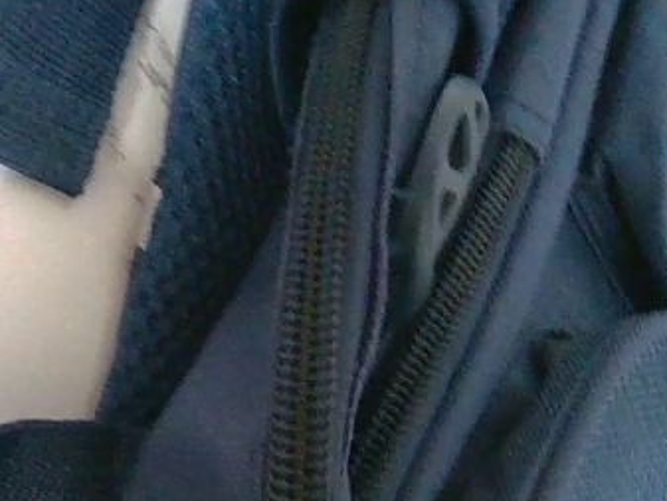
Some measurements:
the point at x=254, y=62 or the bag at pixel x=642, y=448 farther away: The bag at pixel x=642, y=448.
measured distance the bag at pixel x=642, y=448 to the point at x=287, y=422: 93 millimeters.
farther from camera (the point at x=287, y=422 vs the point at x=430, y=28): The point at x=430, y=28.
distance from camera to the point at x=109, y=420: 121 millimeters.
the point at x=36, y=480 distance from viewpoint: 110 millimeters.
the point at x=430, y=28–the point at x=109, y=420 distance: 76 millimeters.
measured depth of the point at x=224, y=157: 123 millimeters.
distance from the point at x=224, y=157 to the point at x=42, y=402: 50 millimeters.
